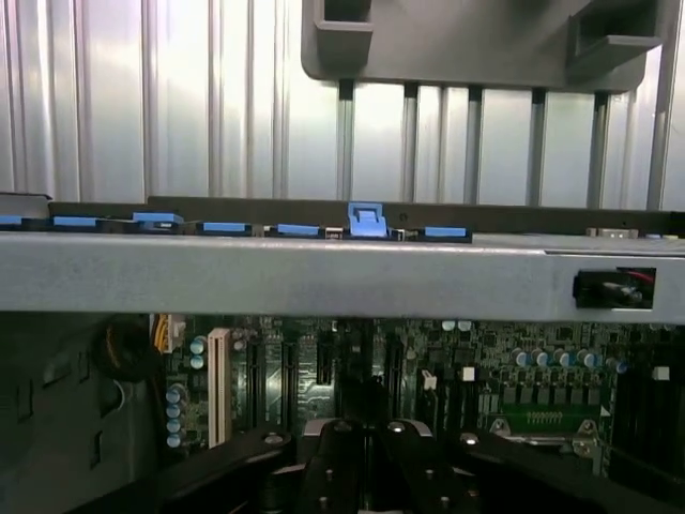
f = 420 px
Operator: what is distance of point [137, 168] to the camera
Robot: 253 millimeters.
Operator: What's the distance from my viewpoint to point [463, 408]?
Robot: 249 millimeters.
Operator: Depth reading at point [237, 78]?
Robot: 251 millimeters.
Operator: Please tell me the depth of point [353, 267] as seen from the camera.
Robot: 95 millimeters.
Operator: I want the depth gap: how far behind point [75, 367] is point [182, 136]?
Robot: 76 millimeters.
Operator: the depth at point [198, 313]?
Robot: 95 millimeters.
